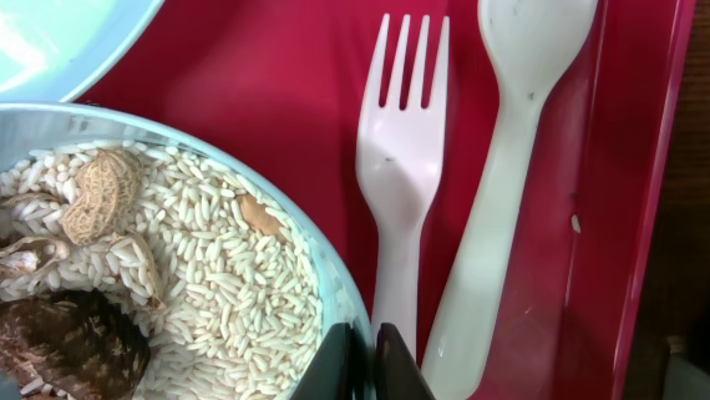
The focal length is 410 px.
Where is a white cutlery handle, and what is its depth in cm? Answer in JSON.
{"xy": [460, 339], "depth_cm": 12.8}
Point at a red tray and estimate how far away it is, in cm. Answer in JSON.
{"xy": [241, 70], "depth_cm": 10.8}
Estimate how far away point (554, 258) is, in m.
0.136
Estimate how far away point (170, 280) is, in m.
0.112
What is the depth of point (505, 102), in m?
0.110
